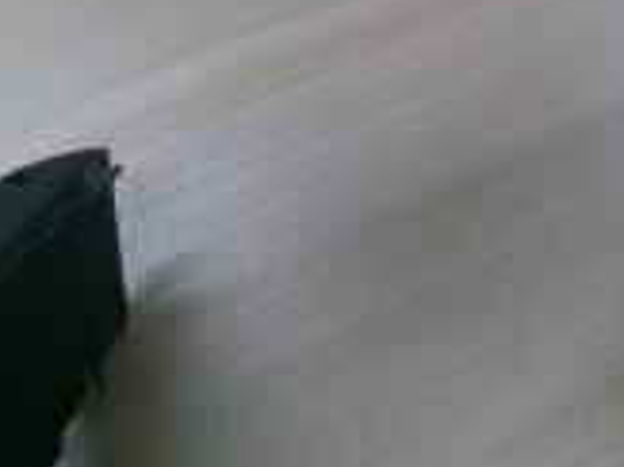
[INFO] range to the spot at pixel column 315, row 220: 11cm.
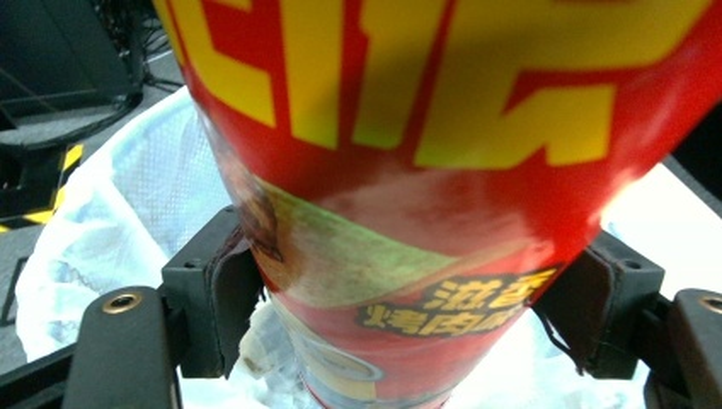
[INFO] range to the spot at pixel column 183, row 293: 7cm.
